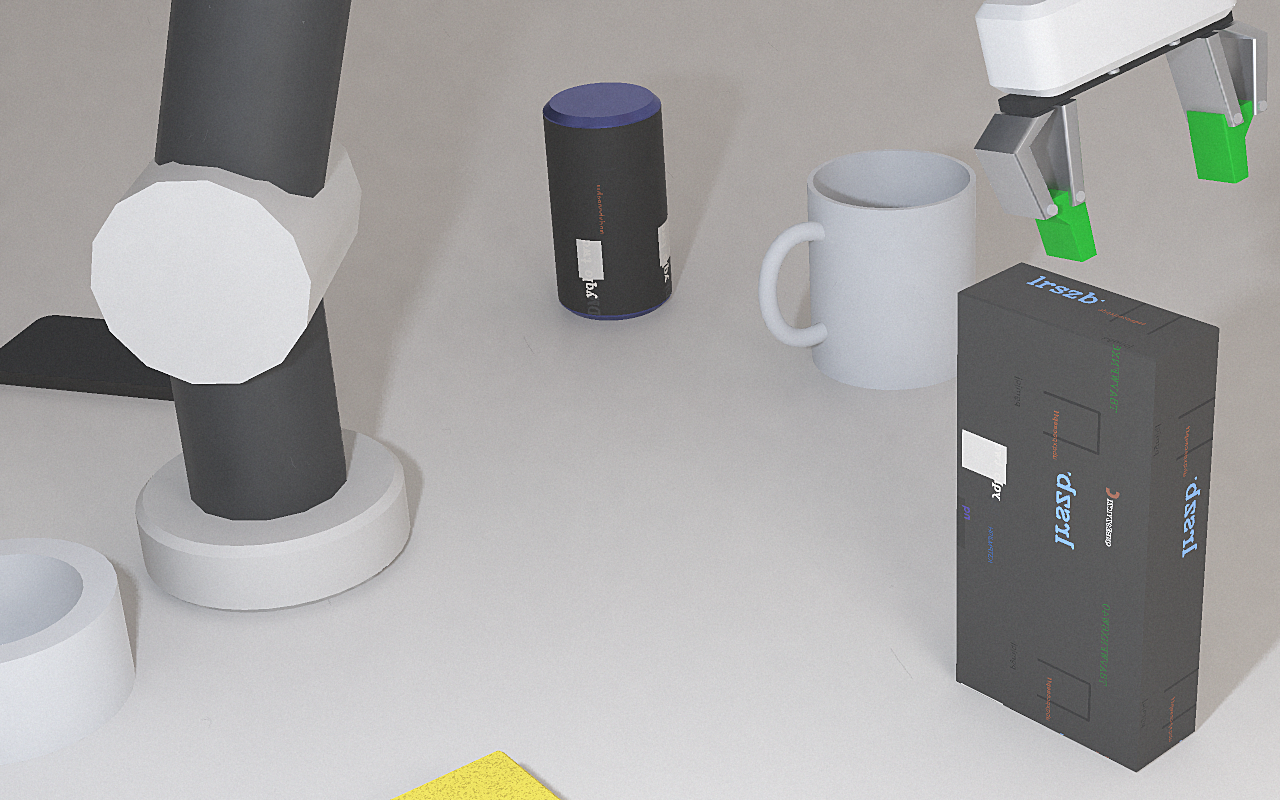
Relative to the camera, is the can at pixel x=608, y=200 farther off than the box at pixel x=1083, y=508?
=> Yes.
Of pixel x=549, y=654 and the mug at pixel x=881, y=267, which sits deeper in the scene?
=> The mug at pixel x=881, y=267.
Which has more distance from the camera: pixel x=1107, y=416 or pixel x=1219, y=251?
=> Pixel x=1219, y=251.
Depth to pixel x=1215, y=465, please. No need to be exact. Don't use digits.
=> One thousand eighty-five millimetres.
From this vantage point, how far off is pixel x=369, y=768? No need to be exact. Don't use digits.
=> Nine hundred five millimetres.
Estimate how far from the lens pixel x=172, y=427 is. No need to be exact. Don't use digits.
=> One thousand one hundred ninety millimetres.
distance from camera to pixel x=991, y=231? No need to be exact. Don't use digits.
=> One thousand three hundred fifty-nine millimetres.
